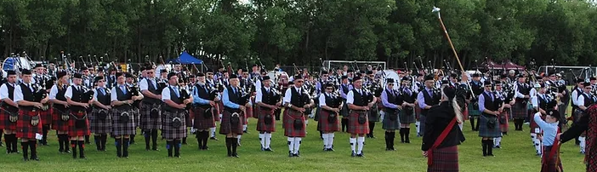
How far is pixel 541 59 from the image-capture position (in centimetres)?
5683

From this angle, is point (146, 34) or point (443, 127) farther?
point (146, 34)

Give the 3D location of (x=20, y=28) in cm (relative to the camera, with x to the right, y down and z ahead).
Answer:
(-1700, -351, 4408)

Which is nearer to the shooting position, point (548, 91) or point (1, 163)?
point (1, 163)

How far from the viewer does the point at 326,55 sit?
160ft

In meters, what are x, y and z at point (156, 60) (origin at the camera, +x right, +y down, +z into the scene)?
(-9.33, -1.71, 47.28)

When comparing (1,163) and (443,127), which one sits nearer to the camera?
(443,127)

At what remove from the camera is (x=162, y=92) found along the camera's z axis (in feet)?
39.4

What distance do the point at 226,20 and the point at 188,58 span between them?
6863 millimetres

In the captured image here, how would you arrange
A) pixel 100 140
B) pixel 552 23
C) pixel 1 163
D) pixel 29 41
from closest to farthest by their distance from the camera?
pixel 1 163, pixel 100 140, pixel 29 41, pixel 552 23

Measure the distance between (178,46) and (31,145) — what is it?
123ft

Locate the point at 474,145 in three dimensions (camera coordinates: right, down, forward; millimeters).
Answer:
(3492, 1175, 14136)

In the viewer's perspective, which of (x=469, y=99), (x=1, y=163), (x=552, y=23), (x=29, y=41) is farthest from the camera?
(x=552, y=23)

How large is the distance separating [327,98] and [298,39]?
111 feet

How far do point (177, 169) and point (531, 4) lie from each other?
49.5 m

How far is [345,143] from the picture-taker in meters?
14.0

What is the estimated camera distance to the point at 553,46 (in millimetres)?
55273

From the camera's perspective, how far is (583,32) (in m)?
56.1

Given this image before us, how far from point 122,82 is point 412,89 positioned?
630cm

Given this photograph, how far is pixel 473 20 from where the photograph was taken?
1997 inches

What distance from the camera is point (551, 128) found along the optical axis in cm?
805

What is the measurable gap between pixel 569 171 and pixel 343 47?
37.7 metres

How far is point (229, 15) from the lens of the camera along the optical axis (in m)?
45.7
